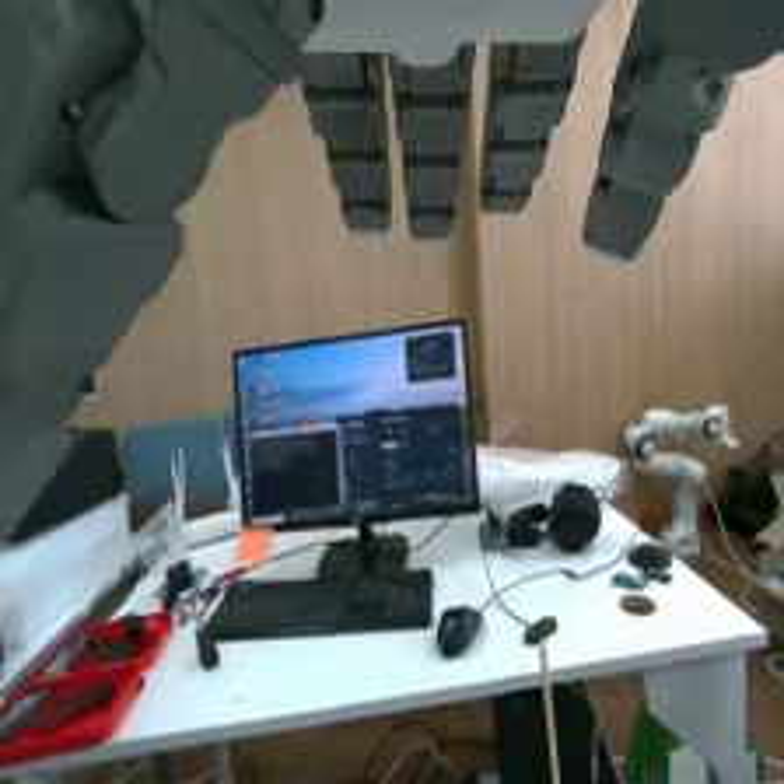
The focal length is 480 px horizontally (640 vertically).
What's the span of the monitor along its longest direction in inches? 20.9
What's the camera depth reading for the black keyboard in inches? 36.2
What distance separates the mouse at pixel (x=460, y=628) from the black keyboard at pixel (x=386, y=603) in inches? 7.0
